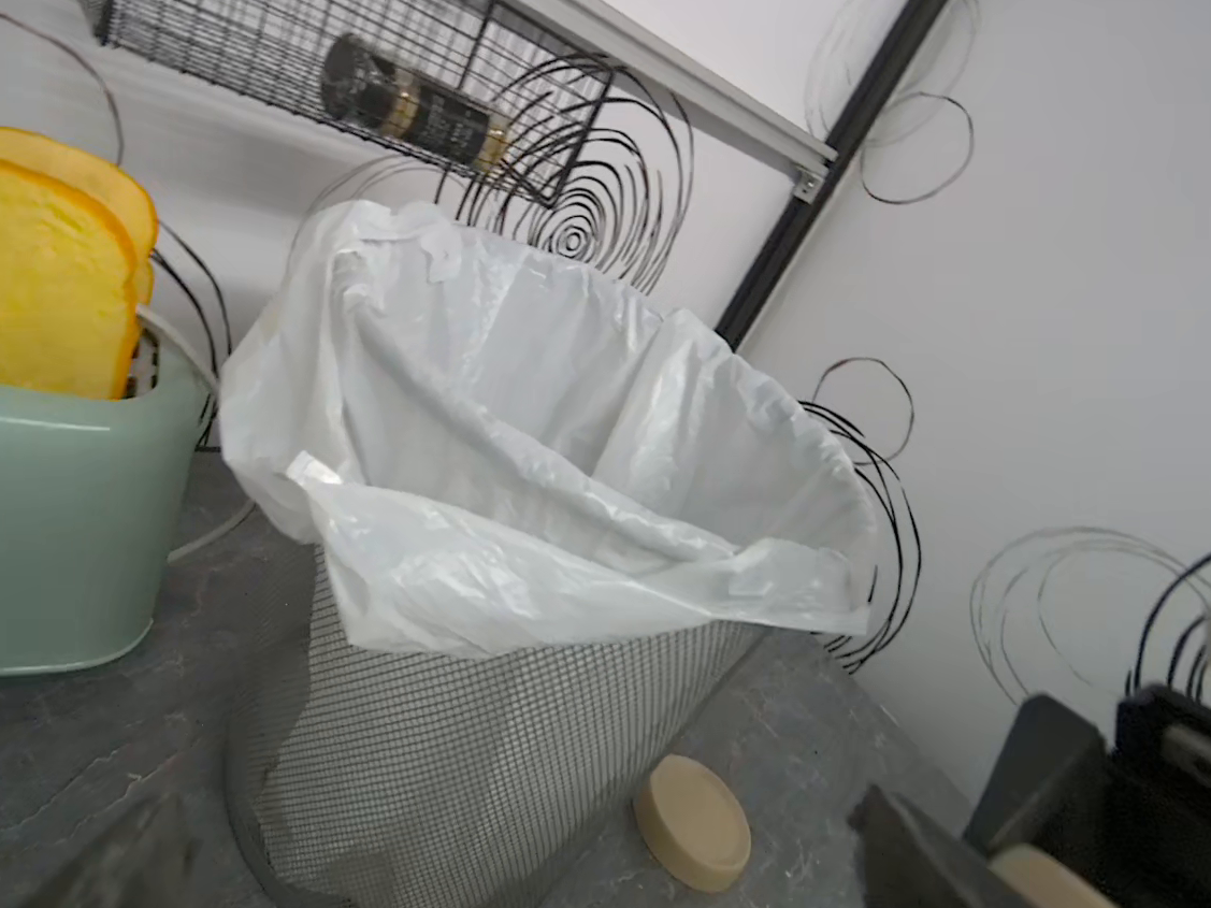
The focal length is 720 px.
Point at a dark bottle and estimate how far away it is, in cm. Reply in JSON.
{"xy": [404, 105], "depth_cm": 38.7}
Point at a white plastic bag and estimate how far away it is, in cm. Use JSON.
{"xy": [547, 473], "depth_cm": 21.7}
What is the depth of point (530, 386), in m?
0.453
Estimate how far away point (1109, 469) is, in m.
0.662
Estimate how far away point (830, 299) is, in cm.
87.1
